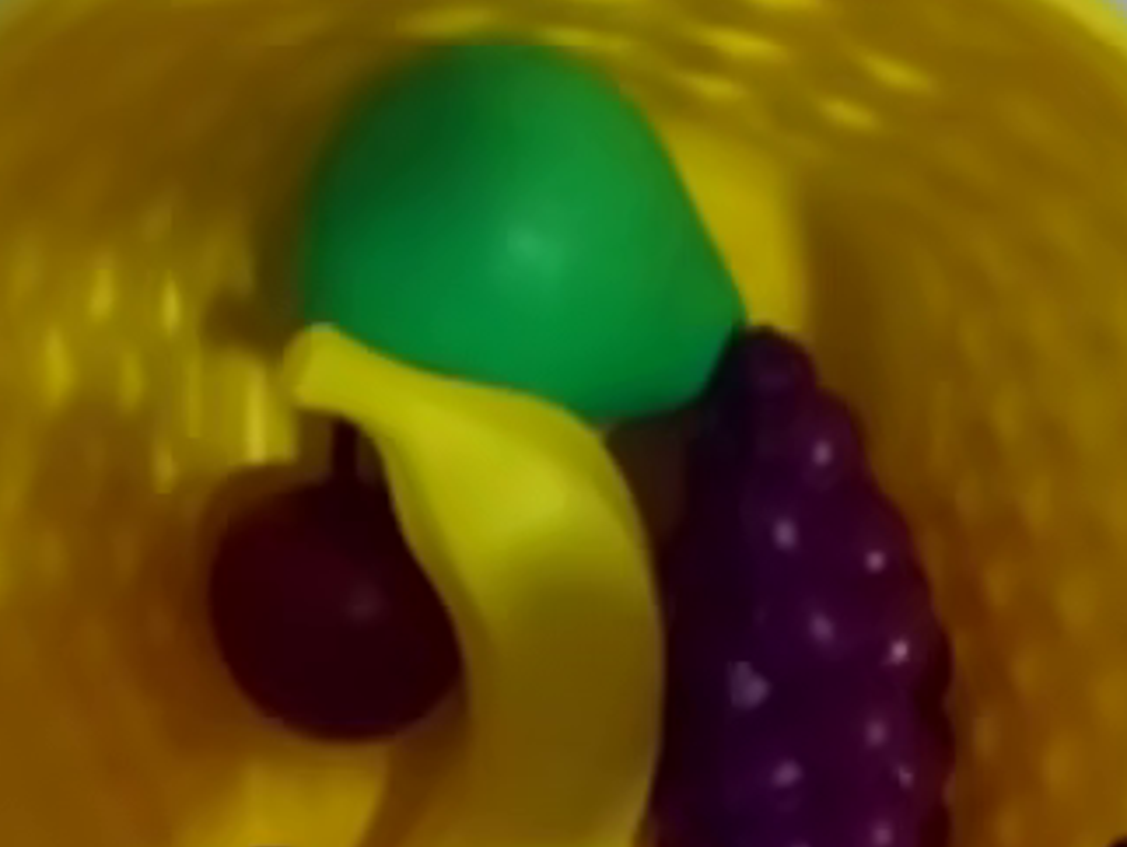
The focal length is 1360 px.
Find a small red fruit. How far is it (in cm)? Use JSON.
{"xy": [323, 607], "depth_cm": 23.4}
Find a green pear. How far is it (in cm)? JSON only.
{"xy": [495, 225], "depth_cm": 21.1}
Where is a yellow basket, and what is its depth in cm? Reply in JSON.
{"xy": [29, 348], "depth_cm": 19.7}
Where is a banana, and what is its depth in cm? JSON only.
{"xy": [516, 666], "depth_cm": 22.8}
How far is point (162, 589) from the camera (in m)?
0.24
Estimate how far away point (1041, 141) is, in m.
0.19
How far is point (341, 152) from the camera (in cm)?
21.7
